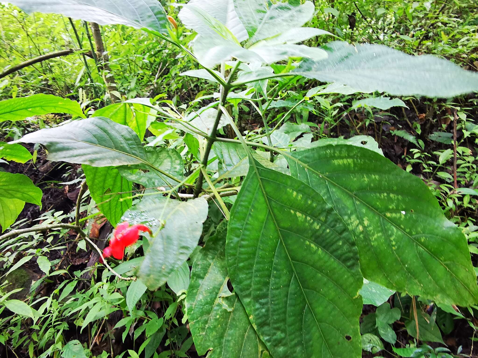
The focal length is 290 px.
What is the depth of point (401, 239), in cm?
31.3
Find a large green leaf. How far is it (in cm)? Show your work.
Position in the image: (91, 142)
Endpoints: (16, 141), (142, 147)
Apparent size = √((142 - 16)² + (147 - 141)²) = 126 px
Real size ≈ 14.4 cm
Distance = focal length · real size / apparent size = 290 · 14.4 / 126 = 33.1 cm
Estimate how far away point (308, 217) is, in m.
0.302
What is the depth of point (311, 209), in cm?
30.3
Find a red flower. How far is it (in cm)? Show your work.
Position in the image: (124, 239)
Endpoints: (103, 256), (143, 225)
Apparent size = √((143 - 103)² + (256 - 225)²) = 51 px
Real size ≈ 5.2 cm
Distance = focal length · real size / apparent size = 290 · 5.2 / 51 = 29.6 cm
